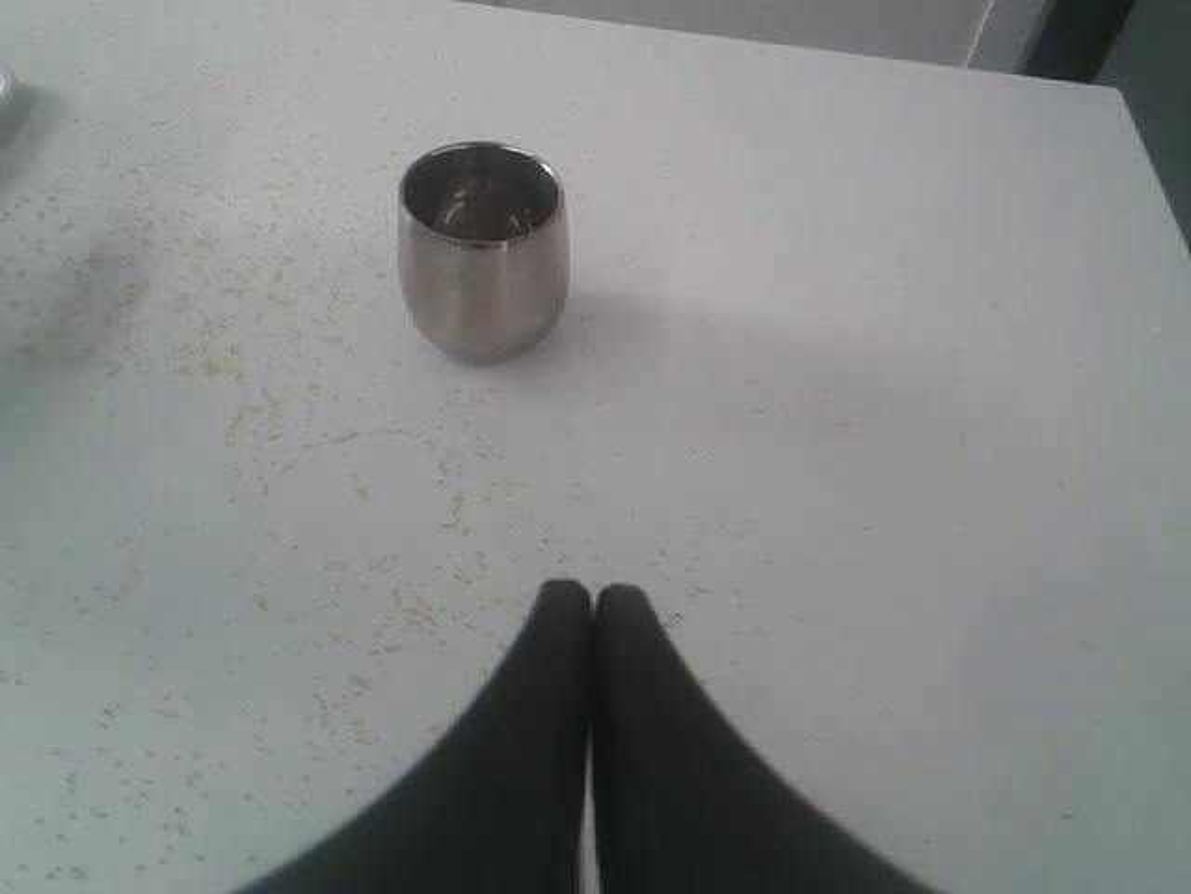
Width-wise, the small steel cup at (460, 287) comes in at 0.07 m.
